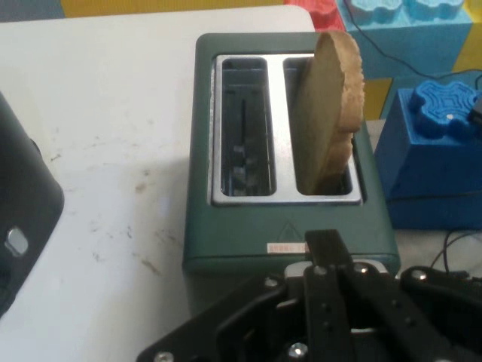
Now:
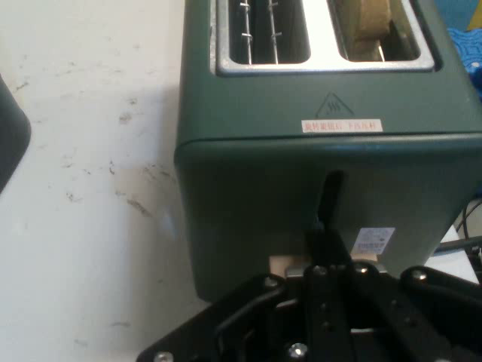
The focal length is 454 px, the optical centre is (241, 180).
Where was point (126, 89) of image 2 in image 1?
[141, 161]
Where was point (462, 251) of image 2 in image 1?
hidden
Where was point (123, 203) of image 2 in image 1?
[138, 263]
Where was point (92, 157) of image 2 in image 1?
[113, 223]
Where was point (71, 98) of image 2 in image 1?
[96, 169]
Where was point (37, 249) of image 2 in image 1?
[70, 301]
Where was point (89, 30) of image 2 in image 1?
[110, 107]
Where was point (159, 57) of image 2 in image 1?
[168, 132]
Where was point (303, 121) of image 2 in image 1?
[268, 244]
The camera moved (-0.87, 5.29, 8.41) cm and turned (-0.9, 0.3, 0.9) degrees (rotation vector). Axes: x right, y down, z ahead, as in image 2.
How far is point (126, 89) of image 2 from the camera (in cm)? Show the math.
In image 1: (141, 161)
Lens distortion: small
With the camera's turn undone = (141, 161) rotated by (0.9, -0.3, -0.9) degrees = (138, 155)
Disparity in y = 155 - 89 = 66 px
Pixels from centre = 155 - 180 = -25 px
Depth = (focal length * move down - pixels from centre * move ahead) / disparity = (454 * 5.29 - (-25) * 8.41) / 66 = (2401.66 - (-210.25)) / 66 = 2611.91 / 66 = 39.6 cm
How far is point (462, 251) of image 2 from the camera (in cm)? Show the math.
In image 1: hidden, so can't triangulate
Depth by eye: about 31.0 cm
